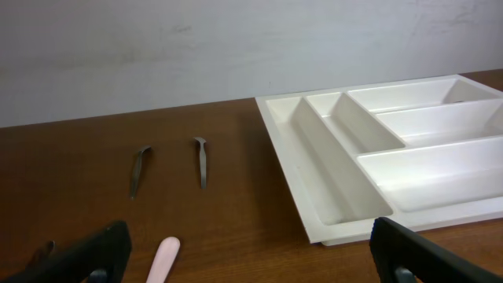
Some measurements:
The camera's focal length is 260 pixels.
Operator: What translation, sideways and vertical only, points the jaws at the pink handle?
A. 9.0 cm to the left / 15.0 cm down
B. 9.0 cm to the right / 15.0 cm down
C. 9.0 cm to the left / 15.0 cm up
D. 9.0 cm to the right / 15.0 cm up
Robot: A
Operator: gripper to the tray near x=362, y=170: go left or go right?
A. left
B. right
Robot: B
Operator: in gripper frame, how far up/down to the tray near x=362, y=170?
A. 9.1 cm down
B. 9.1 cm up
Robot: A
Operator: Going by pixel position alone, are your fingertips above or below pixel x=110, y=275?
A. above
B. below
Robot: A
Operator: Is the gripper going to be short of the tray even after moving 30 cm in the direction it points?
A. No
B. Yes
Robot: A
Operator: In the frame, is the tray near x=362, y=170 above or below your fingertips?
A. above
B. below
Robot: A
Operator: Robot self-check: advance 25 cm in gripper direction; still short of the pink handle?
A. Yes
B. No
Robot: B
